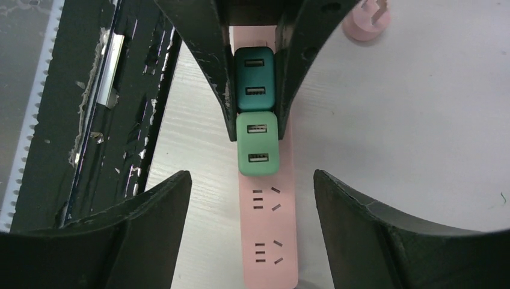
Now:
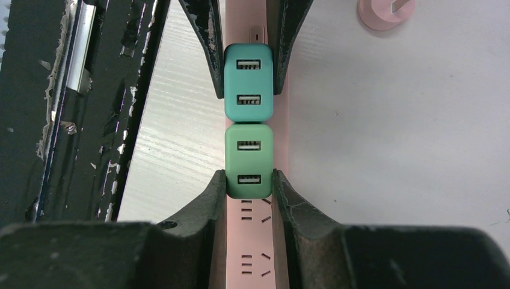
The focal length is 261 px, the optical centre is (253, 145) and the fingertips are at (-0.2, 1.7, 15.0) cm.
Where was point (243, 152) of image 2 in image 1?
[253, 134]
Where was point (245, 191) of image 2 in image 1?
[255, 168]
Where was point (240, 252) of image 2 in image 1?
[254, 241]
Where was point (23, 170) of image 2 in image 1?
[55, 176]
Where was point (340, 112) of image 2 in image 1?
[336, 112]
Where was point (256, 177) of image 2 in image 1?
[264, 156]
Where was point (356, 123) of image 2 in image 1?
[351, 120]
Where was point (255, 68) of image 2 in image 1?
[259, 65]
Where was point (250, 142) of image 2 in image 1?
[258, 126]
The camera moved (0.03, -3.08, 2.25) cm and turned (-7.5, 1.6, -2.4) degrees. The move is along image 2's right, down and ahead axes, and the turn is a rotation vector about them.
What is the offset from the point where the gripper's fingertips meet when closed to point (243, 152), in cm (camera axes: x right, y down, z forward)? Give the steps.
In image 1: (253, 134)
Lens distortion: small
Corrected for the turn = (253, 134) rotated by (7.5, -1.6, 2.4) degrees = (247, 99)
Disparity in y = 99 - 152 = -53 px
Pixels from centre = 99 - 145 = -46 px
Depth = (focal length * move down - pixels from centre * move ahead) / disparity = (261 * (-3.08) - (-46) * 2.25) / (-53) = (-803.88 - (-103.5)) / (-53) = -700.38 / (-53) = 13.2 cm
Right of the camera = (x - centre x) * depth / focal length = (243 - 253) * 13.2 / 261 = -0.5 cm
Down from the camera = (y - centre y) * depth / focal length = (152 - 145) * 13.2 / 261 = 0.4 cm
From the fingertips = (right, down, depth) - fingertips = (-0.5, 0.4, 13.2) - (-0.2, 1.7, 15.0) = (-0.3, -1.3, -1.8) cm
If I closed now, would that point be between the fingertips? no
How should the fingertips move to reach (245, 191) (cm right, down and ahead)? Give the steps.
In image 1: (255, 168)
Lens distortion: small
Corrected for the turn = (255, 168) rotated by (7.5, -1.6, 2.4) degrees = (247, 134)
Disparity in y = 134 - 191 = -57 px
Pixels from centre = 134 - 145 = -11 px
Depth = (focal length * move down - pixels from centre * move ahead) / disparity = (261 * (-3.08) - (-11) * 2.25) / (-57) = (-803.88 - (-24.75)) / (-57) = -779.13 / (-57) = 13.7 cm
Right of the camera = (x - centre x) * depth / focal length = (245 - 253) * 13.7 / 261 = -0.4 cm
Down from the camera = (y - centre y) * depth / focal length = (191 - 145) * 13.7 / 261 = 2.4 cm
From the fingertips = (right, down, depth) - fingertips = (-0.4, 2.4, 13.7) - (-0.2, 1.7, 15.0) = (-0.2, 0.7, -1.3) cm
If I closed now, would that point be between the fingertips? yes
